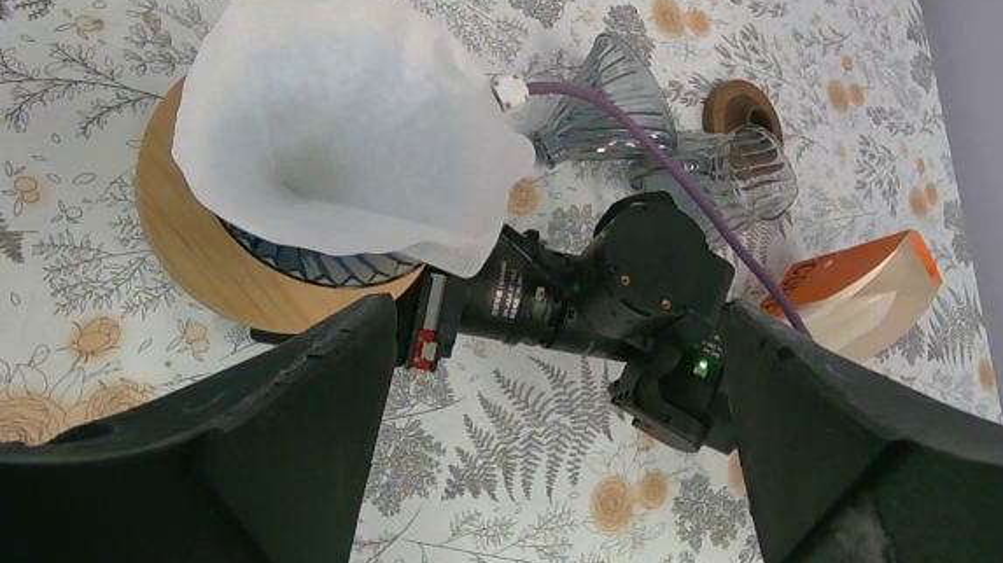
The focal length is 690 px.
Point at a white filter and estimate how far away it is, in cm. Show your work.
Location: (340, 128)
Opposite edges: (198, 54), (505, 204)
Size in the image = sqrt((505 - 198)^2 + (204 - 54)^2) = 342 px
Actual size ≈ 10.5 cm
Distance from the camera = focal length * actual size / size in the image = 690 * 10.5 / 342 = 21.2 cm
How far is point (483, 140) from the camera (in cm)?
23.6
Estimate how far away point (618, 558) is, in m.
0.50
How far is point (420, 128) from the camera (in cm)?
22.7
